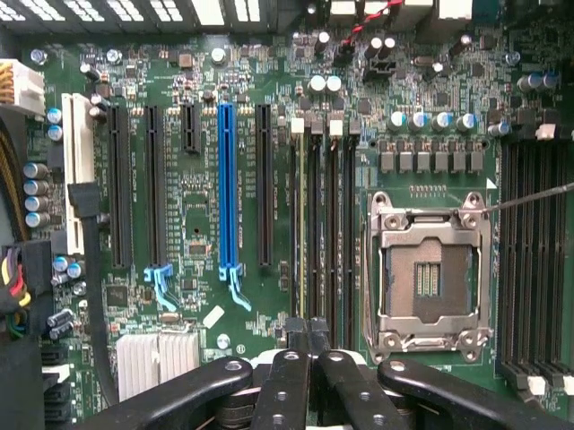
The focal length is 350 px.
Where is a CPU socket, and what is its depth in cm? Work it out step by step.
Location: (429, 284)
Edge pixels: (428, 209), (428, 350)
Size in pixels = 350 - 209 = 141 px
Physical size ≈ 8.4 cm
Distance = focal length * physical size / size in pixels = 350 * 8.4 / 141 = 20.9 cm
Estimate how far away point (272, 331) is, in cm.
21.0
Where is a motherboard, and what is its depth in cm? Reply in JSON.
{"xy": [308, 174], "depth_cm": 20.4}
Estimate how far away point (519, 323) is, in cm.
21.0
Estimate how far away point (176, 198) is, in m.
0.20
